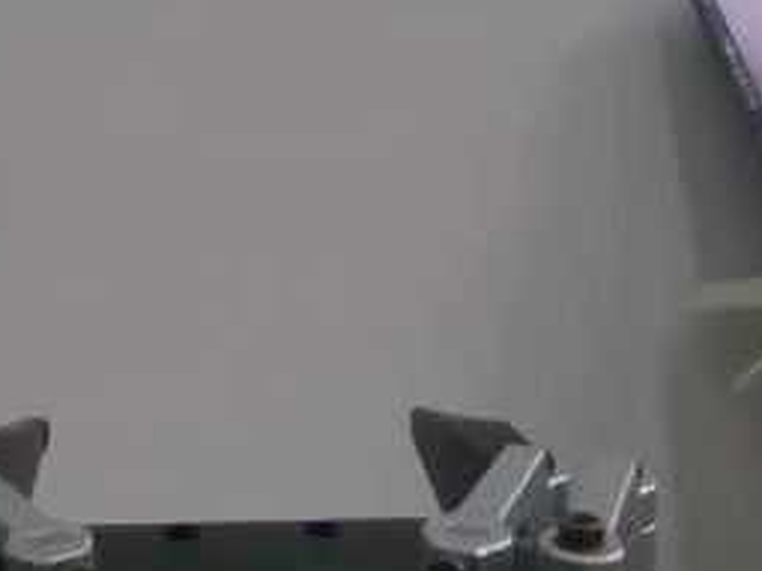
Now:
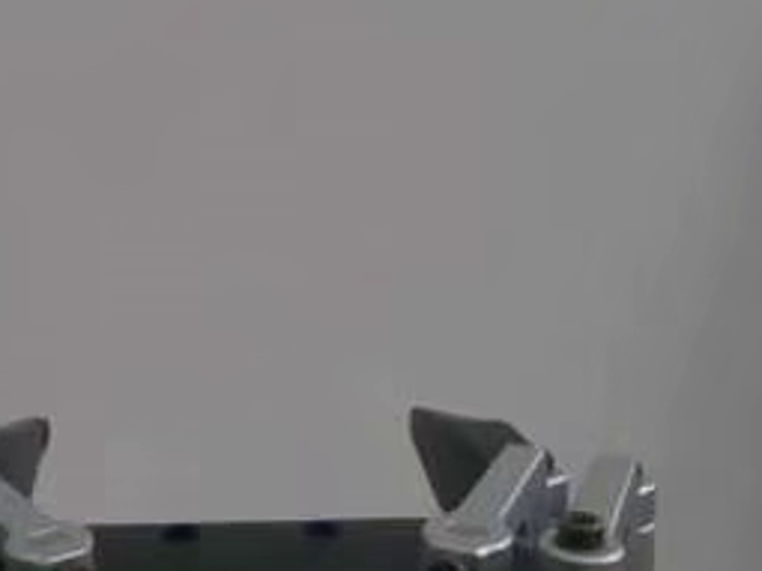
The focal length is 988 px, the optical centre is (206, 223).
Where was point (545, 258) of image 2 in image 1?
[355, 266]
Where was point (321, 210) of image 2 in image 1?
[146, 220]
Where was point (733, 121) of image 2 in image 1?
[520, 142]
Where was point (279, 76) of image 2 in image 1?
[106, 93]
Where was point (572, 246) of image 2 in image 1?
[380, 255]
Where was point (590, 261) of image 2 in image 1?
[396, 269]
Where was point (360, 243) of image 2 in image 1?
[183, 252]
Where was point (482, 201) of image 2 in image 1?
[297, 213]
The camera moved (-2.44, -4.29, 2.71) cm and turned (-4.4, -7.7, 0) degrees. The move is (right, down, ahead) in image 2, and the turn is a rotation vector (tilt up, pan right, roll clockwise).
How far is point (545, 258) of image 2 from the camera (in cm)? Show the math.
Same point in image 1: (355, 266)
Lens distortion: small
With the camera's turn undone = (355, 266) rotated by (4.4, 7.7, 0) degrees = (494, 190)
Parallax in y = 190 - 258 = -68 px
Pixels from centre = 190 - 223 = -33 px
Depth = (focal length × move down - pixels from centre × move ahead) / parallax = (988 × (-4.29) - (-33) × 2.71) / (-68) = (-4238.52 - (-89.43)) / (-68) = -4149.09 / (-68) = 61.0 cm
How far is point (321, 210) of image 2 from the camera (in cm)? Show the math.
Same point in image 1: (146, 220)
Lens distortion: small
With the camera's turn undone = (146, 220) rotated by (4.4, 7.7, 0) degrees = (279, 144)
Parallax in y = 144 - 210 = -66 px
Pixels from centre = 144 - 223 = -79 px
Depth = (focal length × move down - pixels from centre × move ahead) / parallax = (988 × (-4.29) - (-79) × 2.71) / (-66) = (-4238.52 - (-214.09)) / (-66) = -4024.43 / (-66) = 61.0 cm
